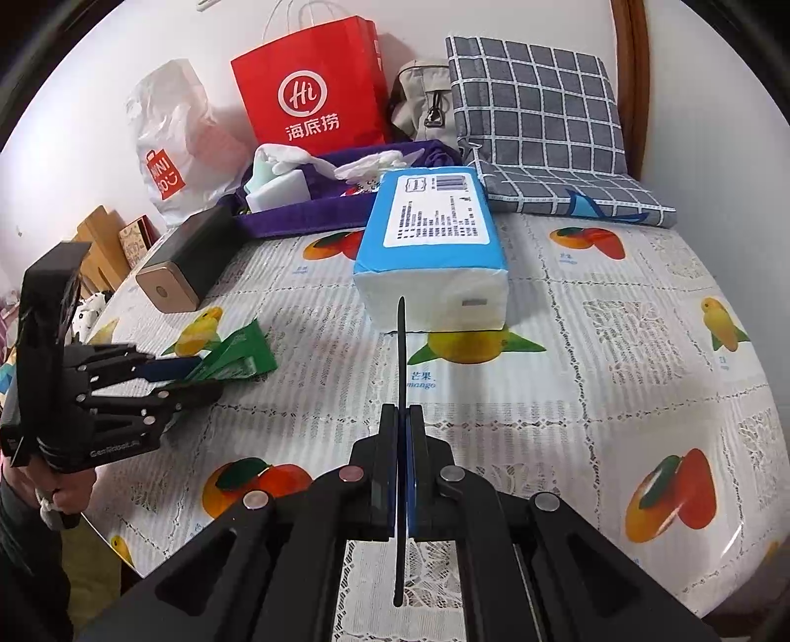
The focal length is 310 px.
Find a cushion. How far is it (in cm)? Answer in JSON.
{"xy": [536, 112], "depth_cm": 30.6}
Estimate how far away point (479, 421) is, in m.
0.158
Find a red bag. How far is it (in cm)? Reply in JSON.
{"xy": [314, 88], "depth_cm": 34.5}
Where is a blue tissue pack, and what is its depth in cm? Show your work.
Pixel: (429, 248)
Edge pixels: (358, 252), (501, 247)
Size in the image = sqrt((501 - 358)^2 + (252 - 247)^2) = 143 px
Actual size: about 8.5 cm
Depth = focal length * actual size / size in the image = 310 * 8.5 / 143 = 18.4 cm
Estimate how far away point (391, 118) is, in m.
0.414
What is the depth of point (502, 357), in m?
0.182
